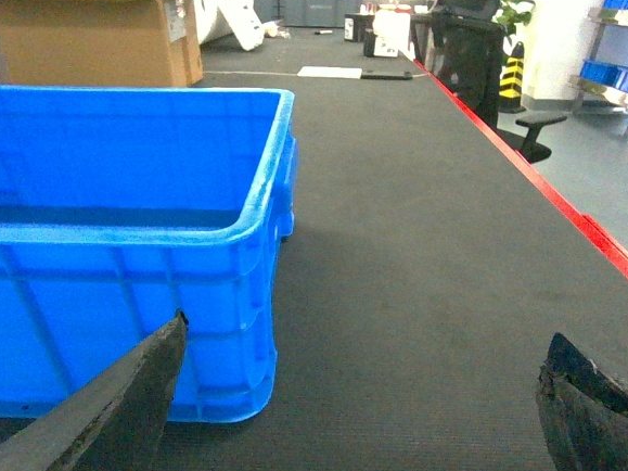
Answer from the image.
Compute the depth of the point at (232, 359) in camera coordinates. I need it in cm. 29.9 cm
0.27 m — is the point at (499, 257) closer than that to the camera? no
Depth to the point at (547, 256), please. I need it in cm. 52.9 cm
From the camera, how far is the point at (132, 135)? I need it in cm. 52.5 cm
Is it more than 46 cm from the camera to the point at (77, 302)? no
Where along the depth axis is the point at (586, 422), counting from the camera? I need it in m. 0.081 m
